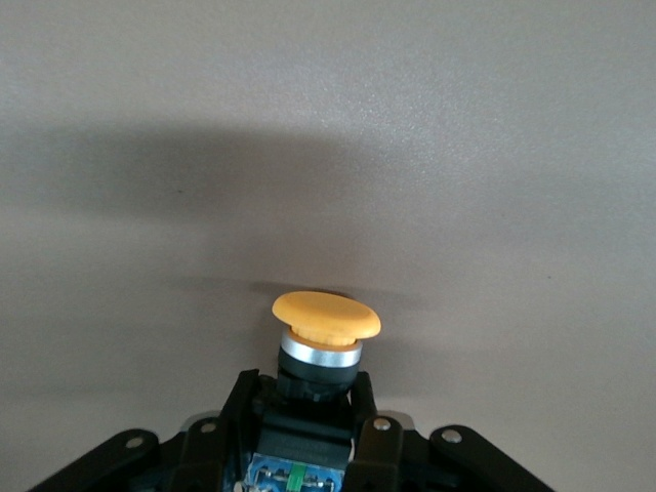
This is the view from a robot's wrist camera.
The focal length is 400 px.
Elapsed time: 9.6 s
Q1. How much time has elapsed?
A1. 9.6 seconds

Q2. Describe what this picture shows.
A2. A black robot gripper holds a push button with a yellow-orange mushroom-shaped cap in front of a plain grey surface with soft shadows on it.

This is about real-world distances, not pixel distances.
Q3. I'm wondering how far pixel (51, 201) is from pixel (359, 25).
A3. 128 millimetres

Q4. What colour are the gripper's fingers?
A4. The gripper's fingers are black.

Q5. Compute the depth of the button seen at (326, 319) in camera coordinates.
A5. 135 millimetres

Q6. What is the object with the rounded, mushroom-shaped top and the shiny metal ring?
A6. A push button

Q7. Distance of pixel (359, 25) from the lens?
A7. 137 millimetres

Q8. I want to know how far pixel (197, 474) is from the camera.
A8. 88 millimetres

